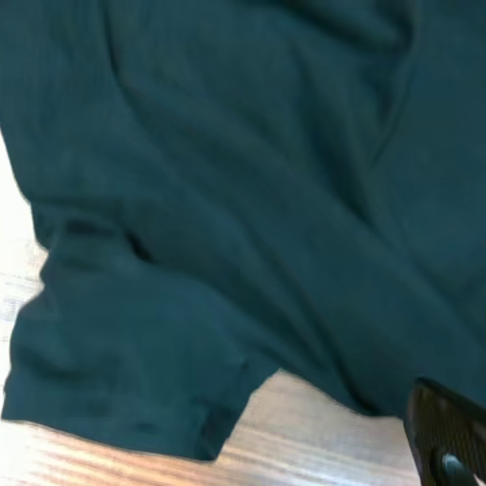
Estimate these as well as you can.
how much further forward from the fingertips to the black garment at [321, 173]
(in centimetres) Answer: 22.0 cm
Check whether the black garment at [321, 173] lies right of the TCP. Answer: Yes
